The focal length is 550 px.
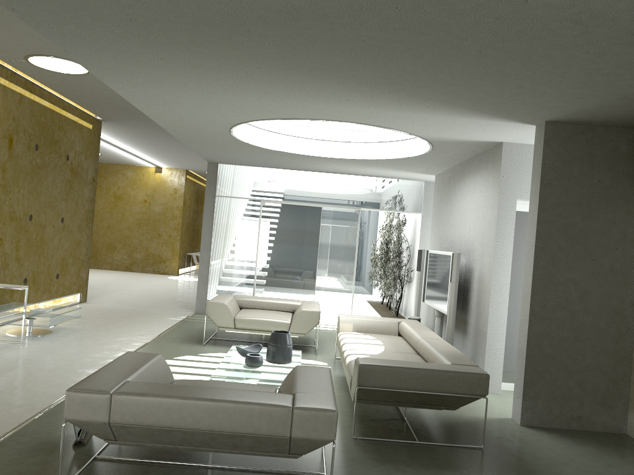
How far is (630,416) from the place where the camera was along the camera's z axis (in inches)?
190

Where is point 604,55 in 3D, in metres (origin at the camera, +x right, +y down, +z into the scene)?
(1.68, -1.06, 3.21)

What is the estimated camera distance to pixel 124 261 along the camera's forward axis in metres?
16.9

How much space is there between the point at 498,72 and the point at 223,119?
318cm

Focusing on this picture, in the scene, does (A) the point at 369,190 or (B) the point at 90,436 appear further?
(A) the point at 369,190

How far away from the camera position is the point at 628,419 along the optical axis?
15.9ft

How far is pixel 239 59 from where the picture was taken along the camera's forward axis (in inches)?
151

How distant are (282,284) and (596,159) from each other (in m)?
6.02

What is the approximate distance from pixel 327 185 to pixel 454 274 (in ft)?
13.5

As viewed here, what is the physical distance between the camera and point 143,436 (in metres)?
3.05

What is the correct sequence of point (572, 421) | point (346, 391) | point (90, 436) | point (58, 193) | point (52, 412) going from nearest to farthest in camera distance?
point (90, 436), point (52, 412), point (572, 421), point (346, 391), point (58, 193)

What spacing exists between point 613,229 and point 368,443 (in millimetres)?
2858

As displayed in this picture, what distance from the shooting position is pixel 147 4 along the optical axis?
3.02m

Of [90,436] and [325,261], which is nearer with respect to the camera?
[90,436]

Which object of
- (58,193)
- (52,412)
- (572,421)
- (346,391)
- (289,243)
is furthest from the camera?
(289,243)

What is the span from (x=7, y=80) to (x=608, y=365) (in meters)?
7.46

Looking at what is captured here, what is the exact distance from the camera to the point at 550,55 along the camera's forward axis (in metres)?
3.28

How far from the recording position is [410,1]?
2.72 m

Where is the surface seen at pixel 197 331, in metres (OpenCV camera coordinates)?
(-1.74, 1.37, 8.04)

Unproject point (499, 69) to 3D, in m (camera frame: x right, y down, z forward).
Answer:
(1.20, -1.10, 3.60)

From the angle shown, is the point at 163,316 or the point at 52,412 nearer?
the point at 52,412

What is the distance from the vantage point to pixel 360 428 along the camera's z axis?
14.5ft

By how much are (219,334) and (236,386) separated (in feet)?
14.0
